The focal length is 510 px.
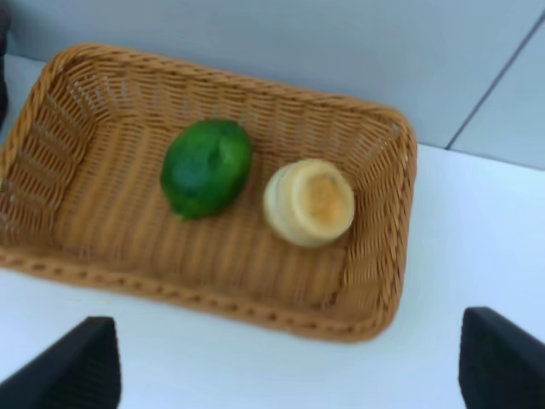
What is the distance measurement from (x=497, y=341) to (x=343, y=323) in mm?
238

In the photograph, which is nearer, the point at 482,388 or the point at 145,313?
the point at 482,388

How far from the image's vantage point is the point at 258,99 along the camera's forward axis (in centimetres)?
42.5

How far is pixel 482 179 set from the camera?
46.7 centimetres

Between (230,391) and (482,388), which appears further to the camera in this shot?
(230,391)

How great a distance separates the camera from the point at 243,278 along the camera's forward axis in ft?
1.33

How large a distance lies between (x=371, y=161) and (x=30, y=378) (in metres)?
0.37

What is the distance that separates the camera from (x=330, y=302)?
0.40 m

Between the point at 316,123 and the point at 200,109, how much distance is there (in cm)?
10.0

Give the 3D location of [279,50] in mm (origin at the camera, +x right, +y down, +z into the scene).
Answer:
(6, -125, 408)

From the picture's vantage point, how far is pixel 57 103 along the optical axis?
1.340 feet

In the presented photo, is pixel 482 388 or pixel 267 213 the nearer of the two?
pixel 482 388

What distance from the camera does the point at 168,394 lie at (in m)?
0.37

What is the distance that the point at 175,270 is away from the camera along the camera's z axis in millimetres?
403

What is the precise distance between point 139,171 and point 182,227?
0.07m

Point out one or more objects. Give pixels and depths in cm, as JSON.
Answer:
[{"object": "tan basket", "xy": [214, 294], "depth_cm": 33.9}]

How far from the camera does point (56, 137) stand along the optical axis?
1.344ft

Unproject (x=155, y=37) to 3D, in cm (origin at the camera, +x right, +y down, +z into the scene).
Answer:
(-9.6, -14.1, 42.6)
